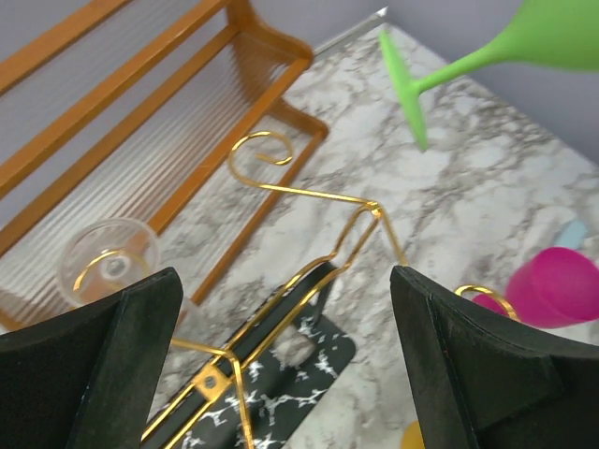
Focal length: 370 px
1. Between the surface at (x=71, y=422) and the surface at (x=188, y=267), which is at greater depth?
The surface at (x=188, y=267) is farther.
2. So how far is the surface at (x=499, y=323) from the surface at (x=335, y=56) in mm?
Roughly 779mm.
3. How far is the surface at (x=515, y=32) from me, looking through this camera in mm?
I'd say 185mm.
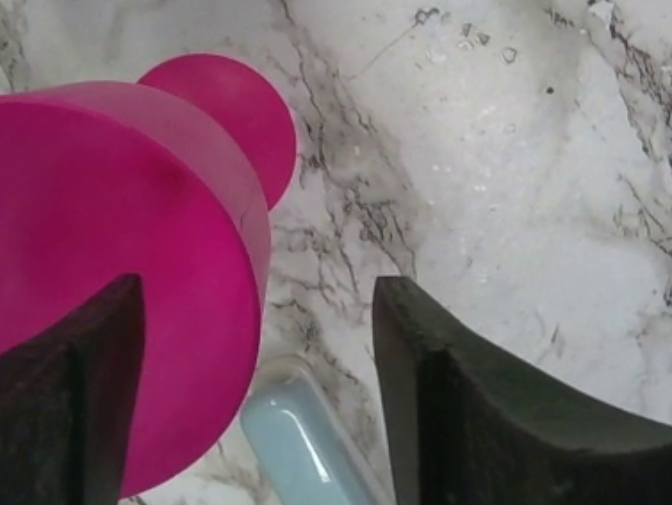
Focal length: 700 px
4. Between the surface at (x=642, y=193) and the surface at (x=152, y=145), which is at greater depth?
The surface at (x=642, y=193) is farther.
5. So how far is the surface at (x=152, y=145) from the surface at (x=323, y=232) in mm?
Roughly 179mm.
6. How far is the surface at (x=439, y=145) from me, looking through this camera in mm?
I'd say 282mm.
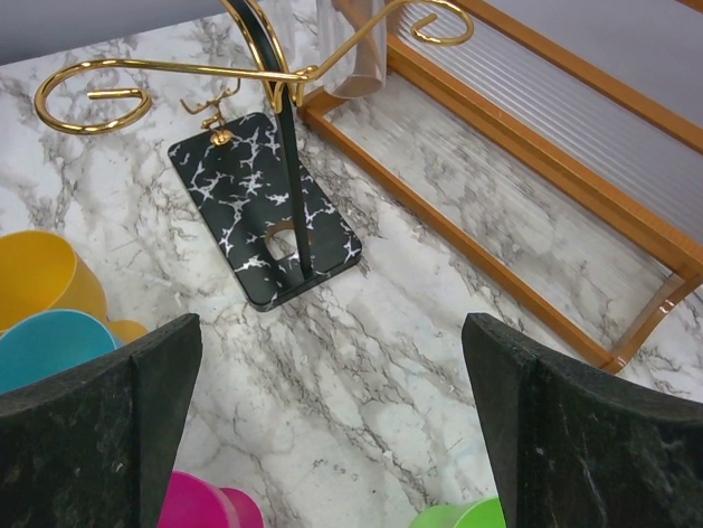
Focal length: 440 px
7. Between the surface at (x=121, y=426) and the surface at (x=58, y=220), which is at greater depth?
The surface at (x=58, y=220) is farther.
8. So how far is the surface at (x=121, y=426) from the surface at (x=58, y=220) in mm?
Roughly 533mm.
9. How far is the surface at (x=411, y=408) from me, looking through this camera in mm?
I'd say 432mm.
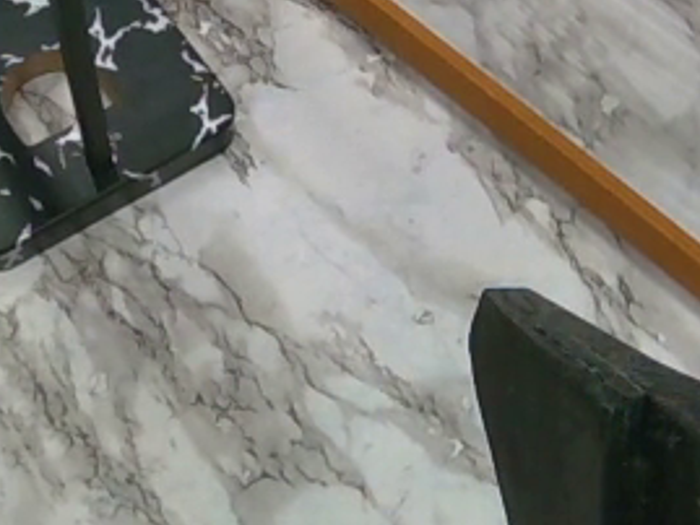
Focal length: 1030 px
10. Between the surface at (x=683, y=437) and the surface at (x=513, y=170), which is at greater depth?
The surface at (x=513, y=170) is farther.
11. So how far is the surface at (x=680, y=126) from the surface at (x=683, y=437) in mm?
Roughly 456mm.
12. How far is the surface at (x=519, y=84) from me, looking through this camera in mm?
I'd say 523mm.
